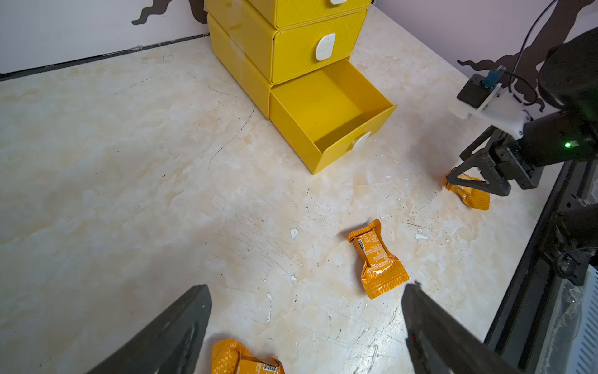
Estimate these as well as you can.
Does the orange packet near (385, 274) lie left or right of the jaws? Right.
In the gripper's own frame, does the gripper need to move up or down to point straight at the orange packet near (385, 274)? Down.
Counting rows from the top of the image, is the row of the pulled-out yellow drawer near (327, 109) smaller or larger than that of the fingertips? Smaller.
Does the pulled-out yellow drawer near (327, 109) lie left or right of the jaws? Right.
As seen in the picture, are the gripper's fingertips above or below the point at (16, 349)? Above.
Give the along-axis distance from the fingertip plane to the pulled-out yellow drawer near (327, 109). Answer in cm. 36.9 cm.
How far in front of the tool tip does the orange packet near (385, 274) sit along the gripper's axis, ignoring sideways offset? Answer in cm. 13.3 cm.
